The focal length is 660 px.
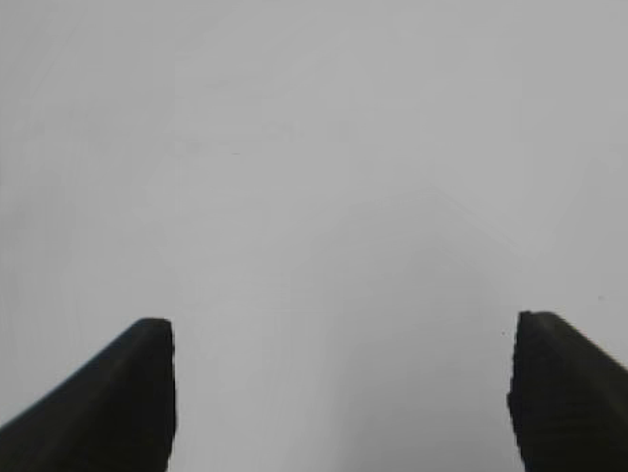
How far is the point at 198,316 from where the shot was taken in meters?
0.388

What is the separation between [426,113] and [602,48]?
13.8 centimetres

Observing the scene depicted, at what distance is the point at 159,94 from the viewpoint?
1.640 feet

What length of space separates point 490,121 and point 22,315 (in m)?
0.317

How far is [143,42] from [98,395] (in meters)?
0.490

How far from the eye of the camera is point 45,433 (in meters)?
0.084

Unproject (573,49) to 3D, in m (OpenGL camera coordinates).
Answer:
(0.186, 0.134, -0.468)

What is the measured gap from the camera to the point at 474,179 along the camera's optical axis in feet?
1.362

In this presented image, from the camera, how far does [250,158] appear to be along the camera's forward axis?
452mm

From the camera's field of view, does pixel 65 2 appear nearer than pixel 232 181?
No

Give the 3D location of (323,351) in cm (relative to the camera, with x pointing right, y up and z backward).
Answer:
(0.5, -6.3, -36.4)

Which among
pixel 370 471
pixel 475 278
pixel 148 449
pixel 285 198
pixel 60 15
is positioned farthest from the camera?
pixel 60 15

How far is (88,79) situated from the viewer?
1.702ft

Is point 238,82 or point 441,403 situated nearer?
point 441,403

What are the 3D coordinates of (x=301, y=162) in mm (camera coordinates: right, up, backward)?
(-8, 49, -443)

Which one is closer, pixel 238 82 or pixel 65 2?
pixel 238 82

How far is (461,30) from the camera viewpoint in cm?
49.6

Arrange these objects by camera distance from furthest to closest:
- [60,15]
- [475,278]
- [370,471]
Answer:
[60,15] > [475,278] > [370,471]

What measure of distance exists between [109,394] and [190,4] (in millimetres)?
516

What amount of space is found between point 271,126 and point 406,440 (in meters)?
0.236

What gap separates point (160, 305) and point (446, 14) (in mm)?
307

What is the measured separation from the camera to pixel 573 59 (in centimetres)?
46.3

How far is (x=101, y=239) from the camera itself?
16.91 inches
